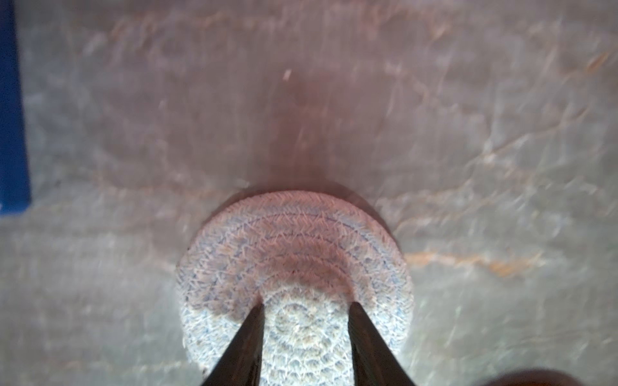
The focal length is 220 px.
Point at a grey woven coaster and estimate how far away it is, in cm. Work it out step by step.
Position in the image: (293, 254)
Endpoints: (177, 288), (412, 288)
Size in the image = 412 - 177 = 235 px
True size ≈ 10.6 cm
Depth = focal length × true size / size in the image = 220 × 10.6 / 235 = 9.9 cm
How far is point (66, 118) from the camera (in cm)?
8.2
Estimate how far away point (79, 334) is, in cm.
10.0
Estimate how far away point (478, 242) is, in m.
0.10
